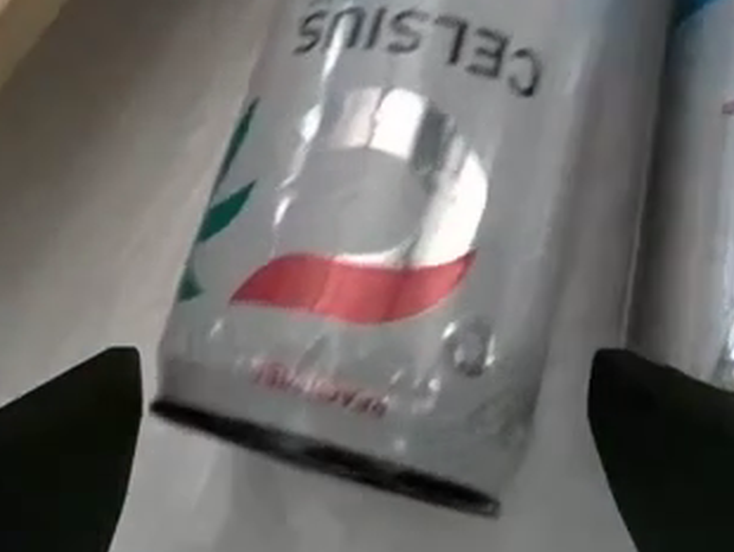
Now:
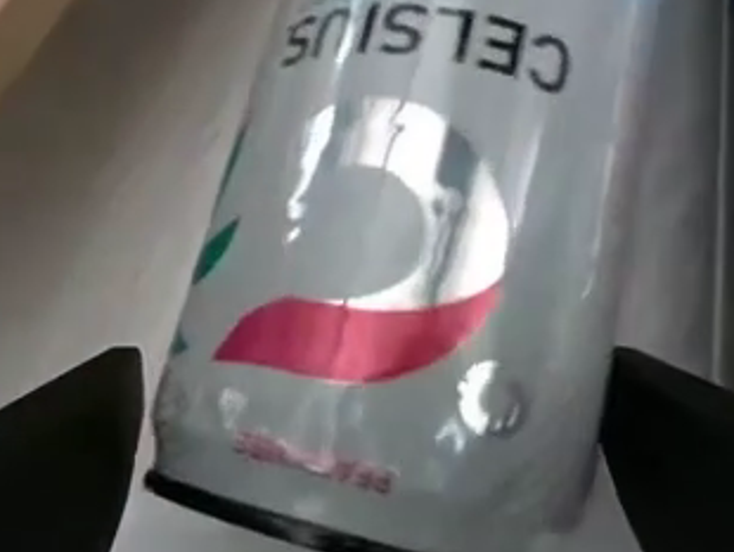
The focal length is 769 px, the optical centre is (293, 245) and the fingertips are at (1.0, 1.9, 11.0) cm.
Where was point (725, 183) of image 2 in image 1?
[639, 179]
